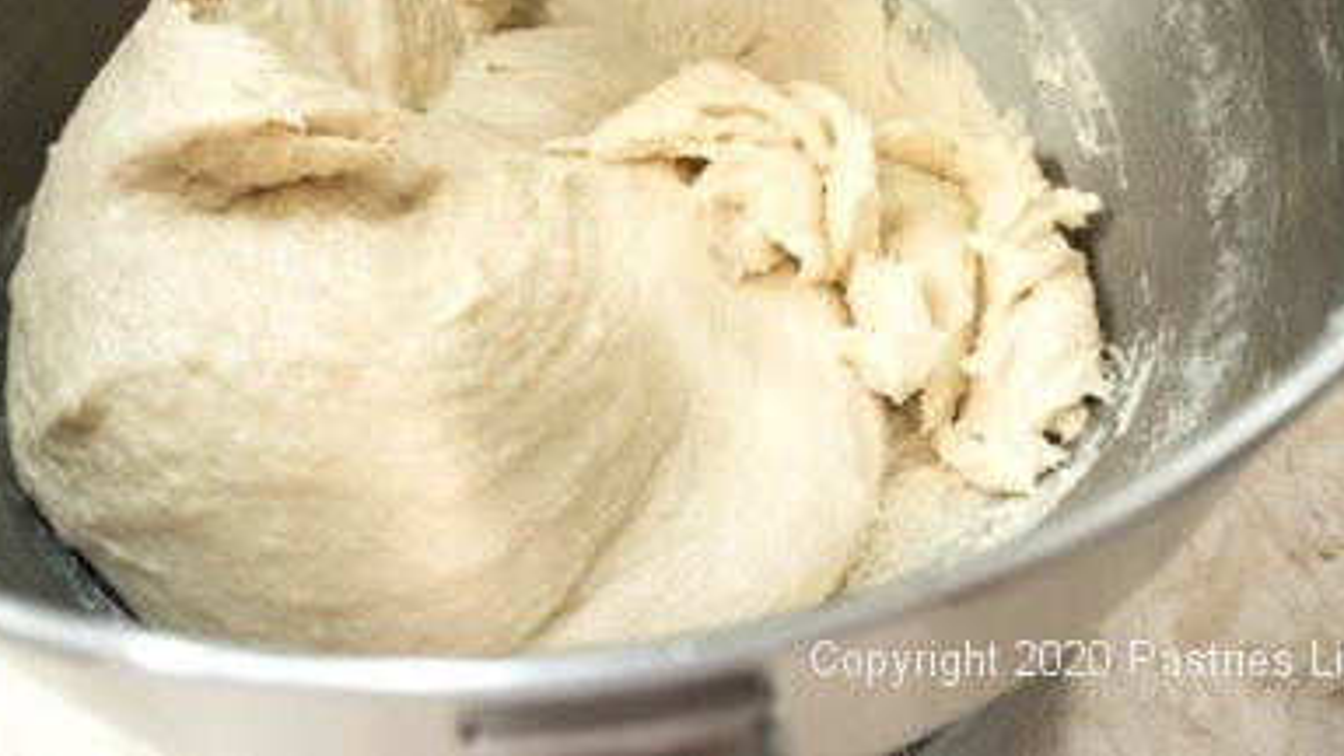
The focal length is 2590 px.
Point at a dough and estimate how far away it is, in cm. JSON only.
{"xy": [533, 281], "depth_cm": 35.5}
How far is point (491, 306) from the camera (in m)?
0.347
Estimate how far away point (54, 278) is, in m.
0.351
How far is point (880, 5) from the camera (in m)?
0.408
